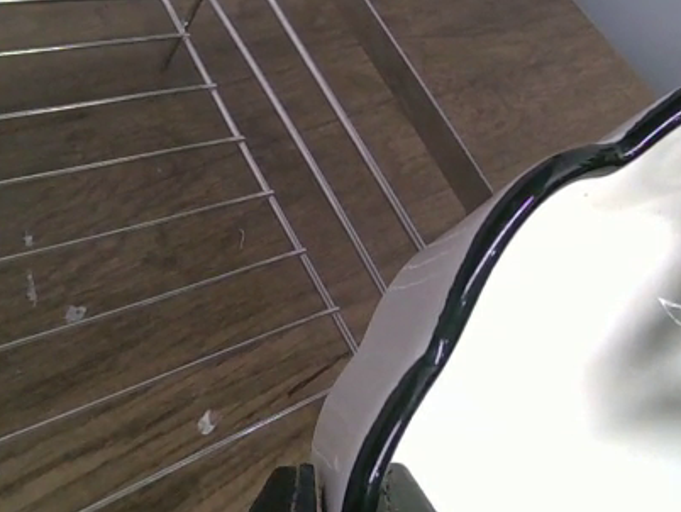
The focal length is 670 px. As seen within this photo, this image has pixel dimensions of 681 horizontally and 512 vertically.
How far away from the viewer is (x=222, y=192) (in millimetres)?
314

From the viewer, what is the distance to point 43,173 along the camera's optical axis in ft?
0.910

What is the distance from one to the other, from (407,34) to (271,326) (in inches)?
9.36

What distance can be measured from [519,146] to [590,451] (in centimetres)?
33.0

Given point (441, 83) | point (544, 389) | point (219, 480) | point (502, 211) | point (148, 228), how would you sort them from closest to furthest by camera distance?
point (502, 211)
point (544, 389)
point (219, 480)
point (148, 228)
point (441, 83)

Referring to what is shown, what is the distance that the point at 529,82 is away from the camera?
1.541 feet

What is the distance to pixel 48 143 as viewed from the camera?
0.287 metres

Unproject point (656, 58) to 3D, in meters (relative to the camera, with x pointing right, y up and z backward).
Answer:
(0.275, 0.172, -0.578)

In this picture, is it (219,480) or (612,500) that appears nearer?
(612,500)

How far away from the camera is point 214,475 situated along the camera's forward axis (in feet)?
0.822

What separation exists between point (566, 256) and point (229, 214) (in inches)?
8.43

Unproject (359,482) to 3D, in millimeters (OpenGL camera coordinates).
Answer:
(2, -26, -76)

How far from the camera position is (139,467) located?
24.1 cm

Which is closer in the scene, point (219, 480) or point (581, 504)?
point (581, 504)

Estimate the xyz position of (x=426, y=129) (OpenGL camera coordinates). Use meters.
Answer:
(0.030, 0.044, -0.235)

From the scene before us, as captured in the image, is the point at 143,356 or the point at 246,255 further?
the point at 246,255

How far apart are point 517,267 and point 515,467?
0.036 m

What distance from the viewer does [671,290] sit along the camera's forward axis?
128 millimetres

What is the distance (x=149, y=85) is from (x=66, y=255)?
103mm

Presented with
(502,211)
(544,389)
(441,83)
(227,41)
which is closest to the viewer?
(502,211)

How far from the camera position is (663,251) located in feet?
0.409

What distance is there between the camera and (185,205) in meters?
0.301

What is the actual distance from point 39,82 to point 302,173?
12.9 centimetres
